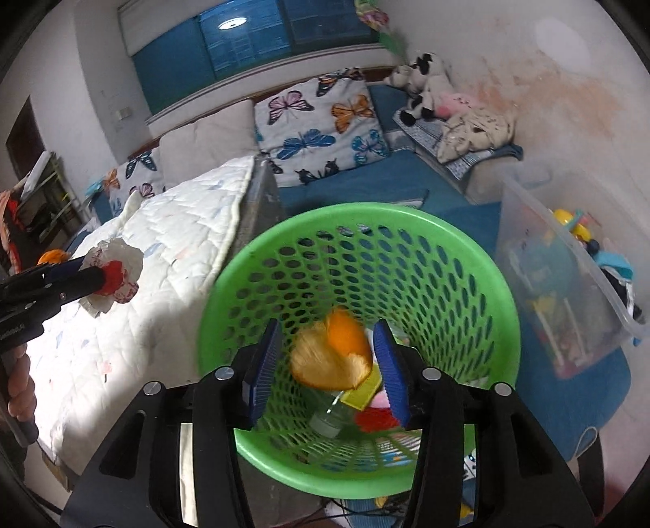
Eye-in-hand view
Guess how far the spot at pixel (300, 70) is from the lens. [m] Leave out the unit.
1.448
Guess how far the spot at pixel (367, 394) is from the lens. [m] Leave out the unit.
0.274
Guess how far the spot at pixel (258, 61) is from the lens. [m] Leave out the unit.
1.454
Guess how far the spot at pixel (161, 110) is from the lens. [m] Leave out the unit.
1.548
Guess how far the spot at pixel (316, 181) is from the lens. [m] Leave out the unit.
1.083
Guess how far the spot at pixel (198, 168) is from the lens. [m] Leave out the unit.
1.060
